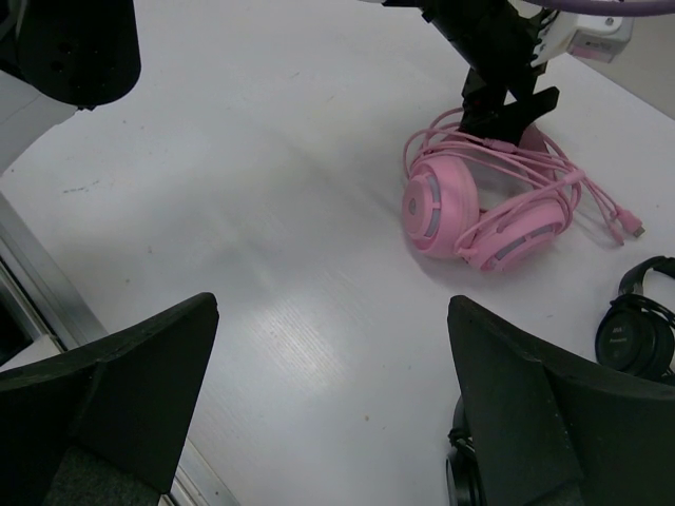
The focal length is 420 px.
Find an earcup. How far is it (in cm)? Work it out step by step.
Position in the image: (439, 210)
Edges: (434, 158), (446, 257)
Size in pixels = sqrt((446 - 434)^2 + (257 - 158)^2) = 100 px
True size ≈ 9.7 cm
Depth = focal length * true size / size in pixels = 420 * 9.7 / 100 = 40.7 cm
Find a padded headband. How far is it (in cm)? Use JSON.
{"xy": [657, 263], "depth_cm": 43.6}
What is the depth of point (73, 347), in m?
0.411
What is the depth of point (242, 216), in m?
0.475
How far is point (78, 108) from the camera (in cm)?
26.6
